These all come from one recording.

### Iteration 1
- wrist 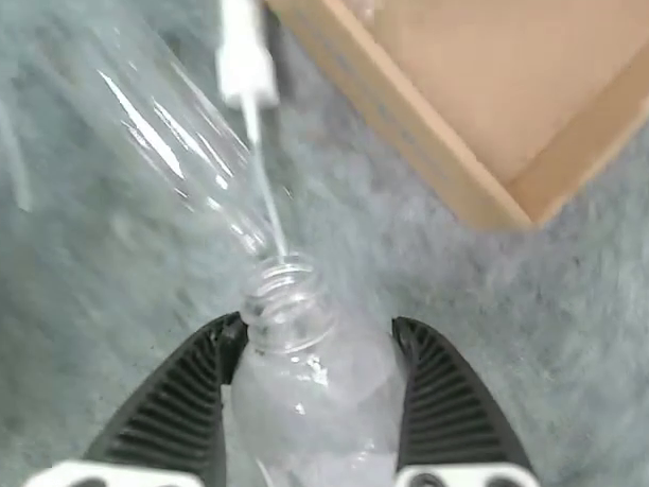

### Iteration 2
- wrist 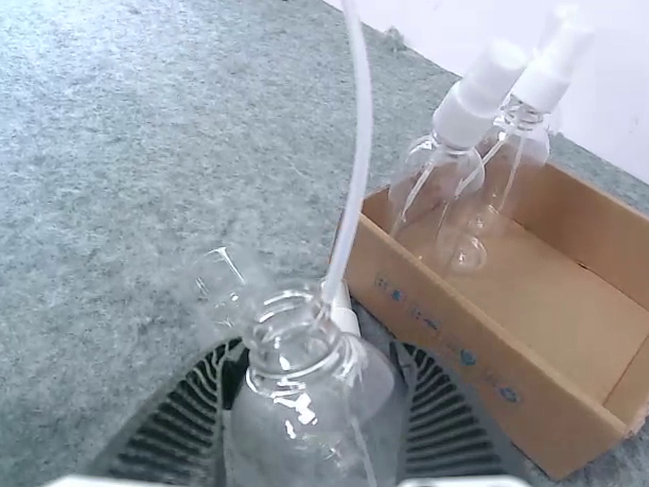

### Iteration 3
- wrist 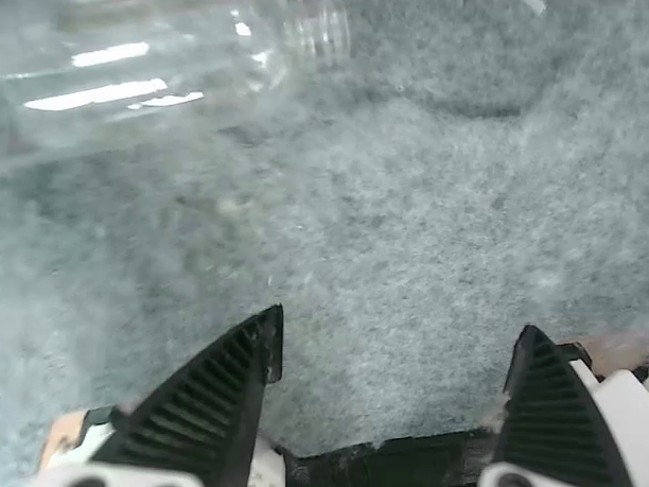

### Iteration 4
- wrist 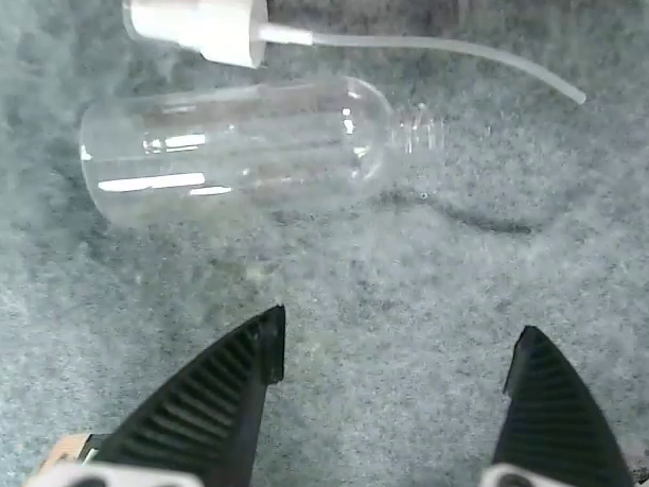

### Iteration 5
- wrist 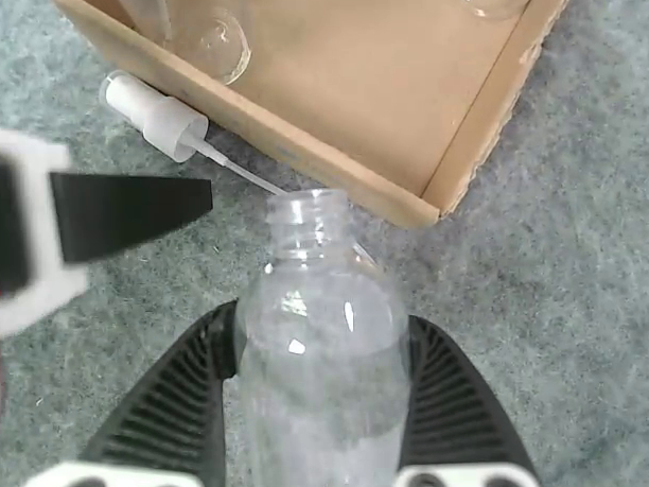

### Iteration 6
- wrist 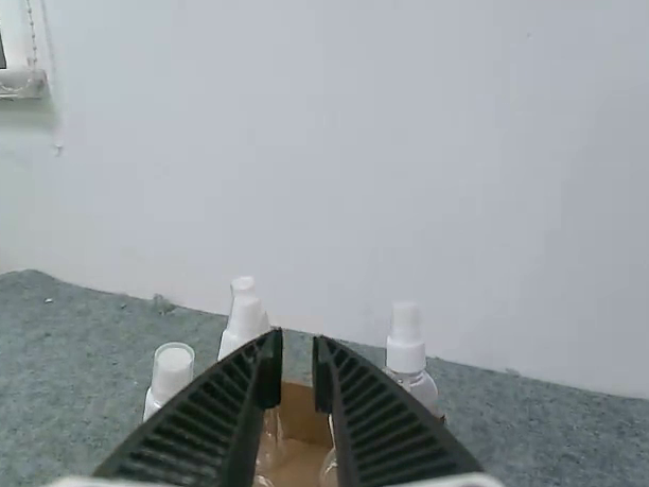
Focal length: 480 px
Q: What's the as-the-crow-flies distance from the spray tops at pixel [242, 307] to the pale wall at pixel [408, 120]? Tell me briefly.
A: I get 24.4 centimetres.
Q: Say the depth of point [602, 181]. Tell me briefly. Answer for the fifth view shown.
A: Approximately 23.2 centimetres.
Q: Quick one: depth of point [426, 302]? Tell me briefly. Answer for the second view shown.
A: Point [426, 302] sits about 22.3 centimetres away.
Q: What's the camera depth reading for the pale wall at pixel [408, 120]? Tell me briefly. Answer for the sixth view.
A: The depth is 43.1 centimetres.
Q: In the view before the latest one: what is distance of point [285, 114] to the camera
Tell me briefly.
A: About 22.4 centimetres.
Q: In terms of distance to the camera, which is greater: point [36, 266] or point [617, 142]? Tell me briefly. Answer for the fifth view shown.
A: That would be point [617, 142].
